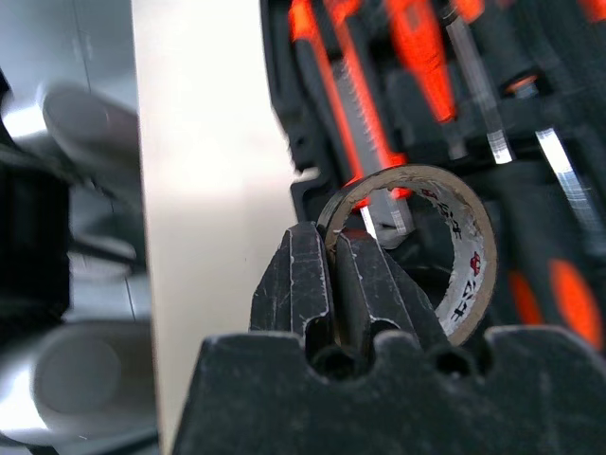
Of the small tape roll at column 456, row 236 and pixel column 125, row 144, which lies nearer to the camera?
(A) pixel column 125, row 144
(B) the small tape roll at column 456, row 236
-> (B)
From the camera's point of view, which is nearer: pixel column 200, row 389 or pixel column 507, row 310?
(A) pixel column 200, row 389
(B) pixel column 507, row 310
-> (A)
Compute the depth of pixel column 374, row 409 in camera coordinates.
(A) 1.2 centimeters
(B) 3.1 centimeters
(C) 5.0 centimeters
(D) 2.0 centimeters
-> (C)
how far away is pixel column 548, row 17 from the camera in this shot
(A) 12.5 centimeters
(B) 17.8 centimeters
-> (B)
Pixel column 302, row 351 — depth?
(A) 12.1 centimeters
(B) 5.9 centimeters
-> (B)
Give me the range from the camera to pixel column 120, row 143.
(A) 79.3 centimeters
(B) 38.6 centimeters
-> (B)
